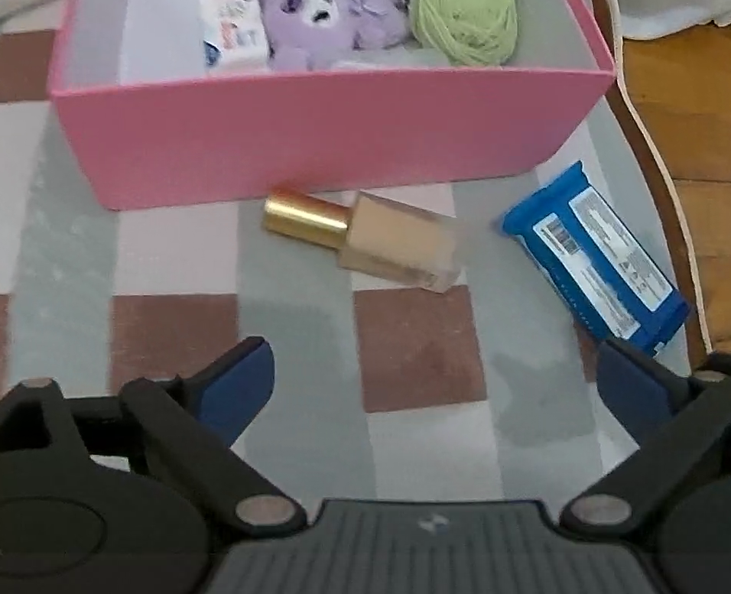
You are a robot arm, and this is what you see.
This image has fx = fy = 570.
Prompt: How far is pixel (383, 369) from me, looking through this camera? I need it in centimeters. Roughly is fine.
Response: 30 centimeters

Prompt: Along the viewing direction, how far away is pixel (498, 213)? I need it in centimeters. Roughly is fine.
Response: 35 centimeters

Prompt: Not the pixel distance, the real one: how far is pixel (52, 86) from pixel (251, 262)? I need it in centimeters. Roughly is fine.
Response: 14 centimeters

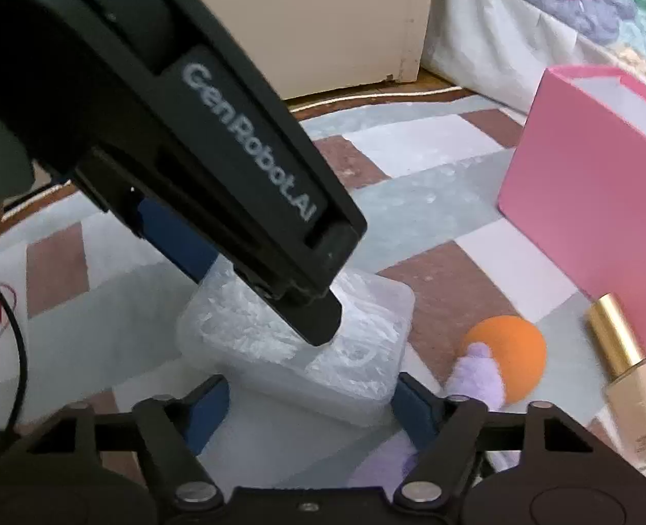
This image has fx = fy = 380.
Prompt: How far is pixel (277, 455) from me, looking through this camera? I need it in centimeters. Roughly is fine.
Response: 14 centimeters

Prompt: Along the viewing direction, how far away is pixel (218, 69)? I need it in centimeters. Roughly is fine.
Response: 5 centimeters

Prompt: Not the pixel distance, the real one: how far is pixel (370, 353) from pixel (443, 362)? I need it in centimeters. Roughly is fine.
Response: 6 centimeters

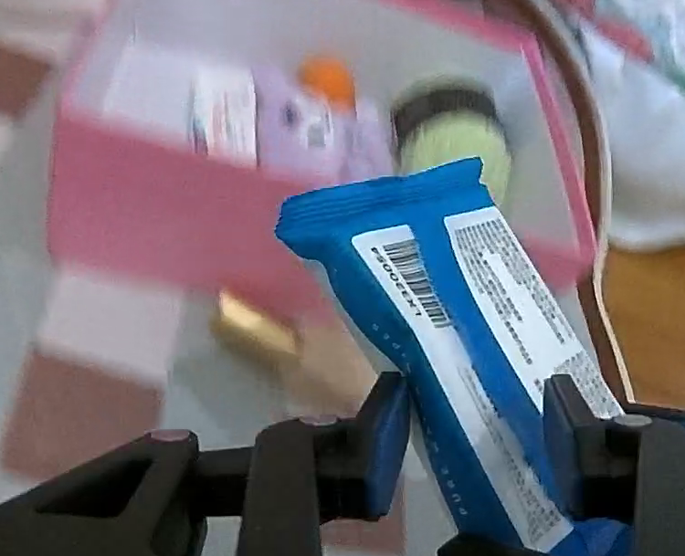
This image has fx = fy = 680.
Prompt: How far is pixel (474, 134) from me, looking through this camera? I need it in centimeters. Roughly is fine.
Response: 42 centimeters

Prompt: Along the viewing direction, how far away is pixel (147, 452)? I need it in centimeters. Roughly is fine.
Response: 9 centimeters

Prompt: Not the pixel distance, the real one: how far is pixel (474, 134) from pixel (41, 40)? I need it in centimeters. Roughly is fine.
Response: 31 centimeters

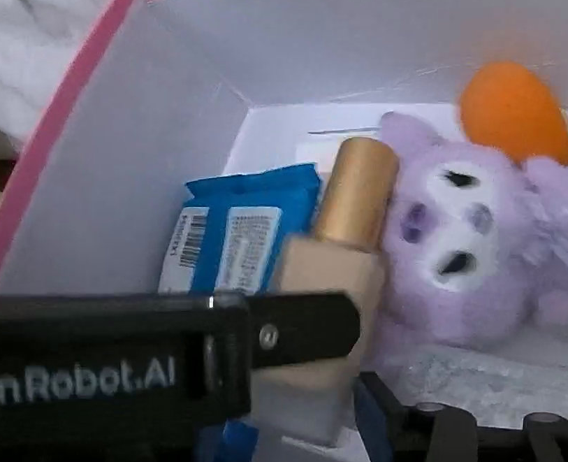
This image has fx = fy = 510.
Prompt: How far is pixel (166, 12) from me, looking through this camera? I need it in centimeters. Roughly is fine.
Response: 22 centimeters

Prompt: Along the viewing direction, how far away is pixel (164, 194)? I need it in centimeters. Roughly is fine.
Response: 24 centimeters

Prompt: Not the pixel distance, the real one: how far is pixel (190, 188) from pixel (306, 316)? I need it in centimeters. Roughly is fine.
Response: 15 centimeters

